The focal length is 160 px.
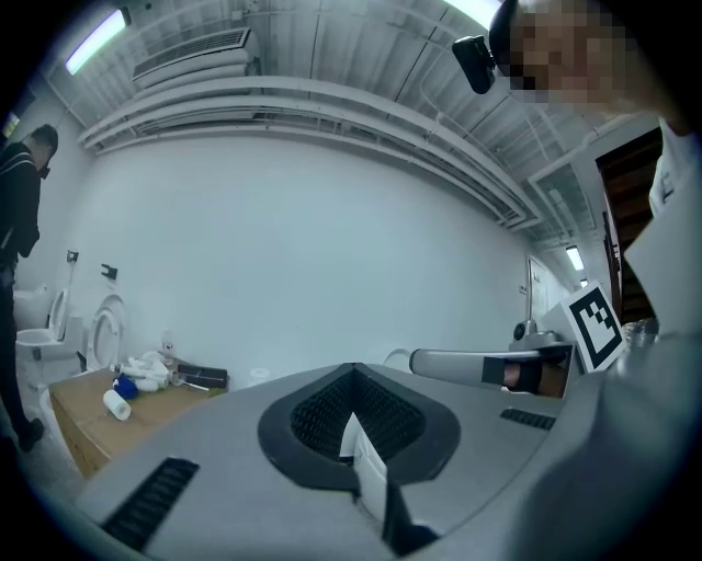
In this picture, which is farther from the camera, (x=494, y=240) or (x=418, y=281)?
(x=494, y=240)

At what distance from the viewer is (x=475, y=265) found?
4.754 ft

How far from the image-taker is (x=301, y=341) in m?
0.961

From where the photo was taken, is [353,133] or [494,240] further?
[494,240]

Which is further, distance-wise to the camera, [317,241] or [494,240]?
[494,240]

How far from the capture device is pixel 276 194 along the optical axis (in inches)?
43.48

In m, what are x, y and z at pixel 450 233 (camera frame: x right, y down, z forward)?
(0.959, -0.448, 1.433)

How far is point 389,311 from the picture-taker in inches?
44.56

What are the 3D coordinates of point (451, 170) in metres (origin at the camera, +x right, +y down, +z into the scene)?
(1.042, -1.145, 1.381)

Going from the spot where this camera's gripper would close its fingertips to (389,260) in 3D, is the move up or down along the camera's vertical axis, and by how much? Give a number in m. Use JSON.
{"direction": "up", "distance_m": 0.202}

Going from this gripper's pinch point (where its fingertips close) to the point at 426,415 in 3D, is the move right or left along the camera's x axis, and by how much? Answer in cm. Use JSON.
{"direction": "right", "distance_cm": 2.2}

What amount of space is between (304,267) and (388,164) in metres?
1.310

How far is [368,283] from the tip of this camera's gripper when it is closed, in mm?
1030

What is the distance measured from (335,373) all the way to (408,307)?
1170 millimetres

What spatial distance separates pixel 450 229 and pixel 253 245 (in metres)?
1.697

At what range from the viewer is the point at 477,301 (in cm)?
137.2

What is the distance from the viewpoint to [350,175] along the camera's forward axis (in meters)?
1.285

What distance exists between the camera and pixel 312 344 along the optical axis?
97.3cm

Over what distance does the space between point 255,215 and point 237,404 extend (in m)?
1.279

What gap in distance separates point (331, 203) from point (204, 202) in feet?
3.319

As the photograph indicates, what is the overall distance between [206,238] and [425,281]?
1.660 m

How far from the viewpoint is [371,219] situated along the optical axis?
4.071 feet

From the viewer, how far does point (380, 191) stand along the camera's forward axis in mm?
1322

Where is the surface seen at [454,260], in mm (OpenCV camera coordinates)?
(957, -184, 1381)

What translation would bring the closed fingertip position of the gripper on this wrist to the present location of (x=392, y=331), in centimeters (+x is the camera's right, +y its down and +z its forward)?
(27.8, 30.6, 99.8)
